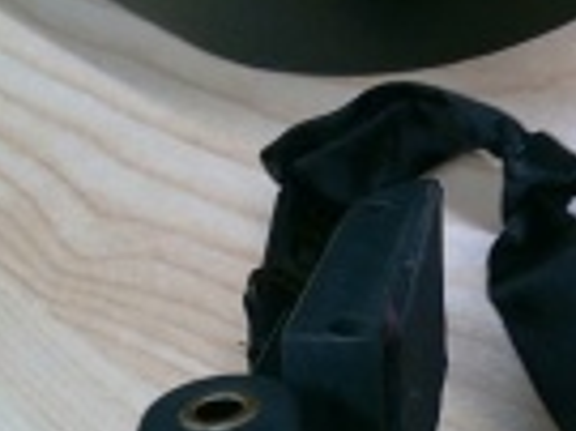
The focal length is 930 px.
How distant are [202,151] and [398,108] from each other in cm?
4.3

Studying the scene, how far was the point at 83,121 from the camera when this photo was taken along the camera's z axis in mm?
194

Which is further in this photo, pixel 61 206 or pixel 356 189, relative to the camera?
pixel 61 206

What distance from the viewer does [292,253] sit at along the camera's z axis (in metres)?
0.14

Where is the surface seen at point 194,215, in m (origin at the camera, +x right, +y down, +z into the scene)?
(-0.015, 0.000, 0.172)

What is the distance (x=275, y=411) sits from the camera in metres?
0.07

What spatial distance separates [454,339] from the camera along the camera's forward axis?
0.14 meters

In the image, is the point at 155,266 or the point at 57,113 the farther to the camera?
the point at 57,113

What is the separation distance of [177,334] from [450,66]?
6.6 cm

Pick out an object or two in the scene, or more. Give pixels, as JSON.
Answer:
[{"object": "black fabric band", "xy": [569, 292]}]

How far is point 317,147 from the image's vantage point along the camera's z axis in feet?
0.51

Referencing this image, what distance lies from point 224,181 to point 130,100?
31 millimetres

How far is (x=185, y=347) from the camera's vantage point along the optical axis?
0.16 meters

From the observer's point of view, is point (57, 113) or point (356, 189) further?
point (57, 113)

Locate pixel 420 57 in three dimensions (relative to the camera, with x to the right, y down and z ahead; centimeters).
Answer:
(2.4, -2.8, 16.7)

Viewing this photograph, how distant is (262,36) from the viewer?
0.565 ft

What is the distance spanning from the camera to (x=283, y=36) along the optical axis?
169 millimetres

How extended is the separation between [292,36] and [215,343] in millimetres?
55
